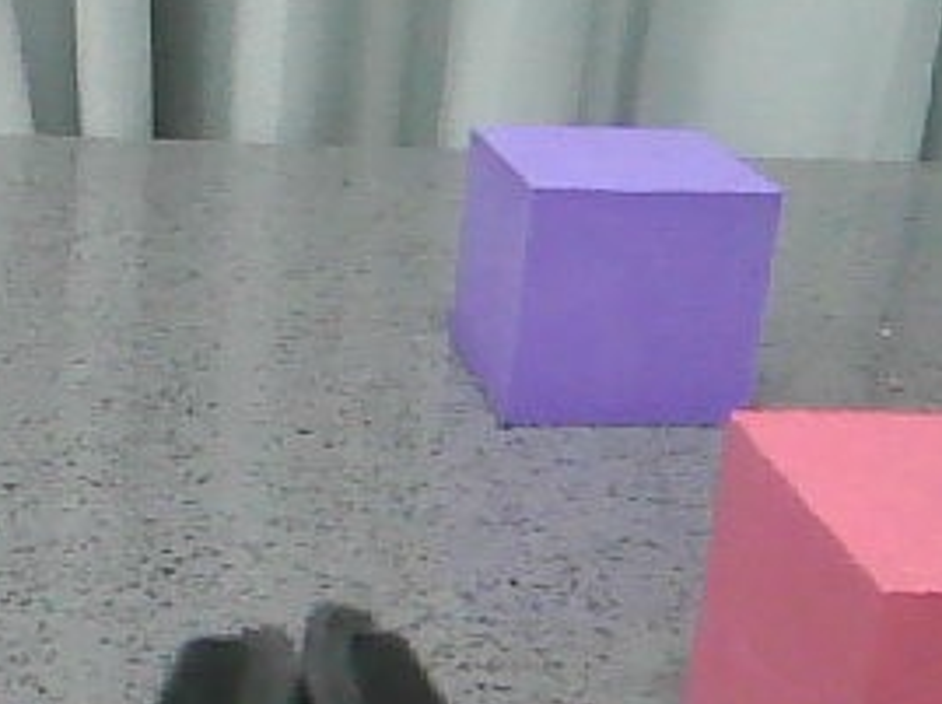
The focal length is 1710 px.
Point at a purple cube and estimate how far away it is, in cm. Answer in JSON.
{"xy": [618, 250], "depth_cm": 39.8}
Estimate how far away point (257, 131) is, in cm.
67.2
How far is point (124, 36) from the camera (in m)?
0.65
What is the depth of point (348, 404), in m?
0.42
